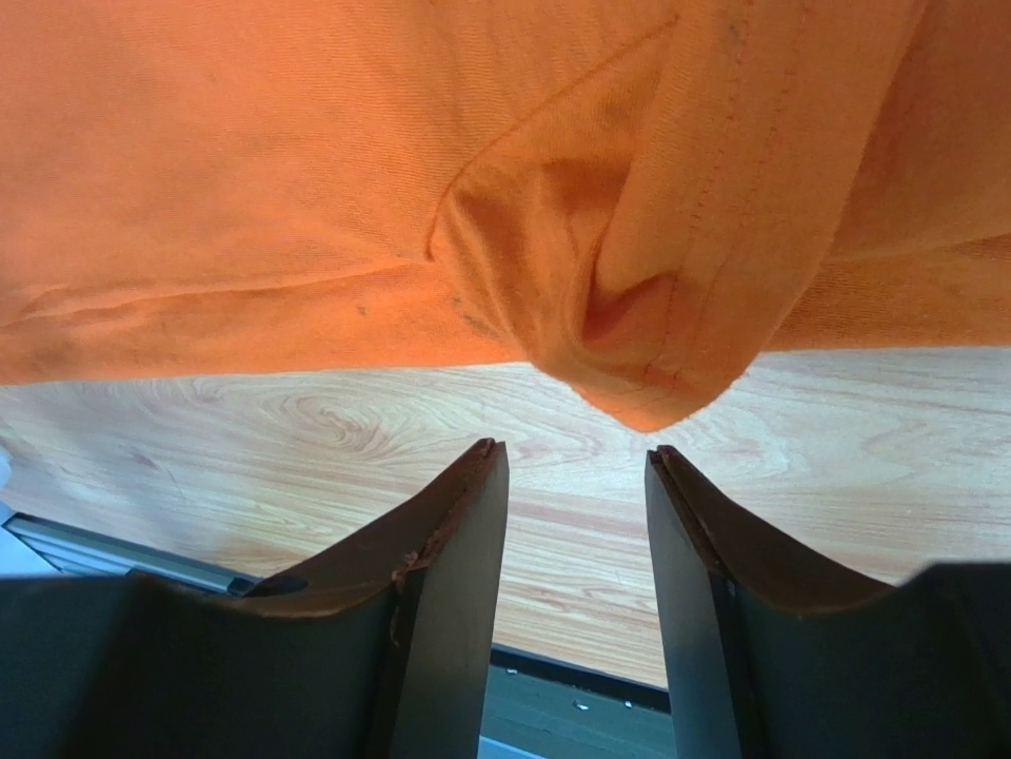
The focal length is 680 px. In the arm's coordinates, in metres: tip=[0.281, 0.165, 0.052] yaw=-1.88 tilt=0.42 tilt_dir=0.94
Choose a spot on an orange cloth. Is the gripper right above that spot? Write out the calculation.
Orange cloth: at (159, 225)
Spot straight below the gripper: (631, 351)
Offset right in the image ≈ -0.155 m
Offset up in the image ≈ 0.007 m
Image right, in the arm's axes = (cos(yaw), sin(yaw)) = (cos(-1.88), sin(-1.88)) = (-0.304, -0.953)
Image up, in the arm's axes = (-sin(yaw), cos(yaw)) = (0.953, -0.304)
Move = offset right · image right + offset up · image up = -0.155 · (-0.304, -0.953) + 0.007 · (0.953, -0.304) = (0.054, 0.146) m
Target = tip + move = (0.281, 0.165) + (0.054, 0.146) = (0.335, 0.311) m
Distance to move = √(0.054² + 0.146²) = 0.156 m
Lined up (within 0.02 m)? 0.156 ≥ 0.02, so no
